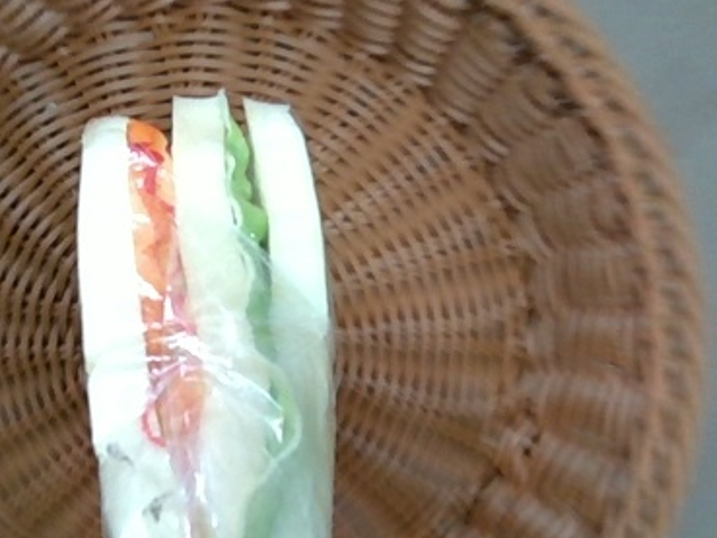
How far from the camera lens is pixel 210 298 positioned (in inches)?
5.03

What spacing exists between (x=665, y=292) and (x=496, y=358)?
0.06 meters

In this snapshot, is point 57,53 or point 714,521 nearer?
point 57,53

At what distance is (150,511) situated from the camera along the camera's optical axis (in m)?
0.11

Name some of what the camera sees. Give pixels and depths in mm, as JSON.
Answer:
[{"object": "sandwich", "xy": [206, 410], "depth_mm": 118}]

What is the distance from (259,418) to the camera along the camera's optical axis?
0.12 meters

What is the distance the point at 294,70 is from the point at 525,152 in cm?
7.9

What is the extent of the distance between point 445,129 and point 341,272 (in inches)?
2.36

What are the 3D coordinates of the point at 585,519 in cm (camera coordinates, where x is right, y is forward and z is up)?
(6.8, 23.7, -7.5)

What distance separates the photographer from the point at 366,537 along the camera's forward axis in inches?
10.53

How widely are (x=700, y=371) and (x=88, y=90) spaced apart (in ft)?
0.68

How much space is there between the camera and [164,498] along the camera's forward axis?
0.368ft

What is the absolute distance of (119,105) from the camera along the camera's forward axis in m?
0.24

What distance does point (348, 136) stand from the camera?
0.25m

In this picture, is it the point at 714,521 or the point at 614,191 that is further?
the point at 714,521

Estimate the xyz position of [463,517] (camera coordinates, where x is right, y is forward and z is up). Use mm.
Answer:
(35, 266, -85)

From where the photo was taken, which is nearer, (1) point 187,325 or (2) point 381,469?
(1) point 187,325

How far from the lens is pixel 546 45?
0.21m
